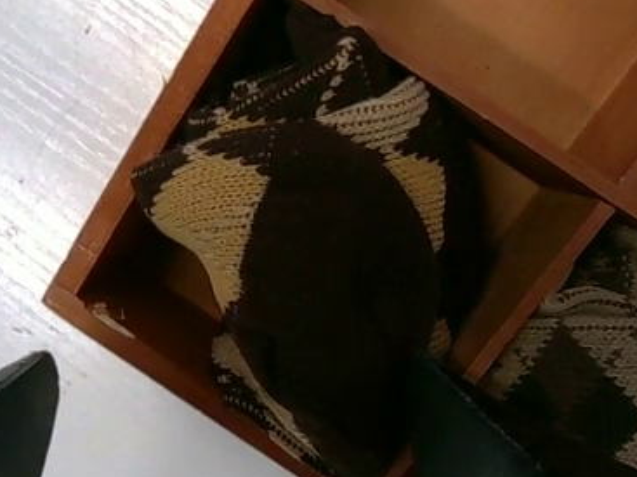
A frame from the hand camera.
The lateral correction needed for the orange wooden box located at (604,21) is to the right.
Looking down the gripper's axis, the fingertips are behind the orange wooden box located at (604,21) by 7.9 cm.
